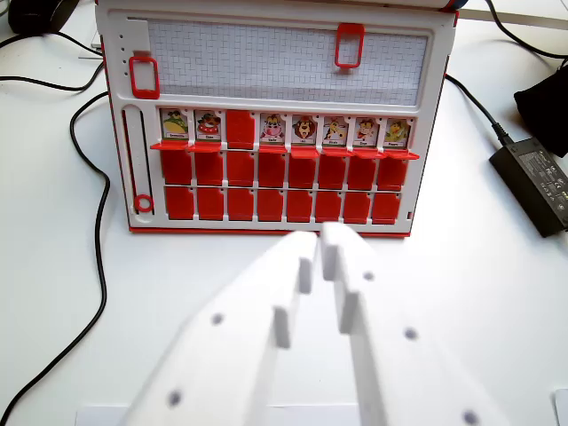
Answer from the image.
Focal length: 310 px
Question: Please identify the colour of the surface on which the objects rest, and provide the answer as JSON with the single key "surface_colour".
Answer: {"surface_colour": "white"}

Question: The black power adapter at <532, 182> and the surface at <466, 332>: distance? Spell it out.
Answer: Twenty centimetres

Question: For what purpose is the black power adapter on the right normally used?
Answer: It is normally used to supply electrical power from a wall outlet to an electronic device.

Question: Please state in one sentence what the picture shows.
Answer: The picture shows a red and white game board with rows of red flaps and several character cards, together with a black power adapter and black cables on a white surface, viewed past the gripper's pale fingers.

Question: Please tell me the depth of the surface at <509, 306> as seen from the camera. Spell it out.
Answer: Thirty-three centimetres

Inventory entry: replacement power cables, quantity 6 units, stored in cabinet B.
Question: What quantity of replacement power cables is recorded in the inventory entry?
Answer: 6 units

